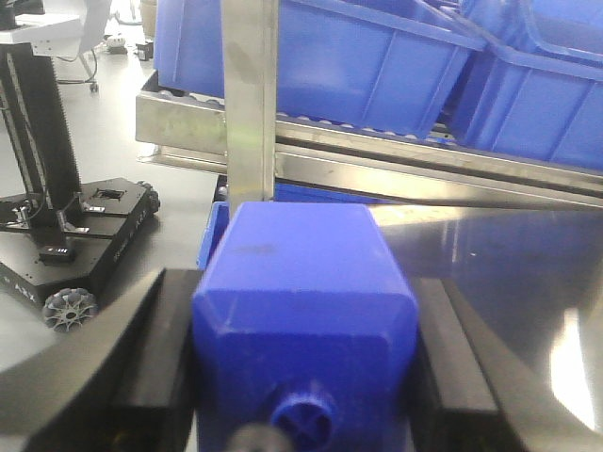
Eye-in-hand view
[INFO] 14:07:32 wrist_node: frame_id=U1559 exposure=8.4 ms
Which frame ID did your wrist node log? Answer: U1559
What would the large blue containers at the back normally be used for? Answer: Storing or carrying items
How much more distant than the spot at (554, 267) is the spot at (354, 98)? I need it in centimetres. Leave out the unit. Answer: 13.7
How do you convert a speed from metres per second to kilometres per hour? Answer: Multiply the metres per second by 3.6 to get kilometres per hour.
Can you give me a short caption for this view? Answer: Blue block at the gripper, with blue bins behind
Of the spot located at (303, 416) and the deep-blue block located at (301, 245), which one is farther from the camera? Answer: deep-blue block
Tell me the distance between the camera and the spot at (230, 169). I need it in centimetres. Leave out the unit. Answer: 61.8
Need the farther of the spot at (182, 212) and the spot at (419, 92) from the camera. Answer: spot at (182, 212)
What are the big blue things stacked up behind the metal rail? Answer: Plastic storage bins
